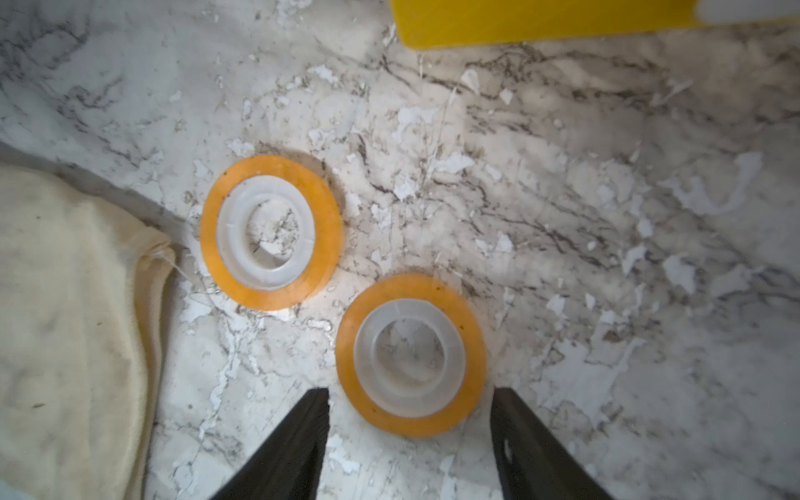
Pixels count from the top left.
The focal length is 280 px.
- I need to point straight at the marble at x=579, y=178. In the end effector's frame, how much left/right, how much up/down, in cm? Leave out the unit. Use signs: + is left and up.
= (-5.9, 6.5)
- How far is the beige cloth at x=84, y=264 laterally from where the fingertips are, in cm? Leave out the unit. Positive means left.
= 12.7
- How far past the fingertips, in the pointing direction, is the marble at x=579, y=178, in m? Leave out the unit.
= 0.032
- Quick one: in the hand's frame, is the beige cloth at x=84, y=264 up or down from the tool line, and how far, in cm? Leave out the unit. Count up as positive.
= 3.3
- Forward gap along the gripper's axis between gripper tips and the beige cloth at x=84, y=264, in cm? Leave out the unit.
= 3.3
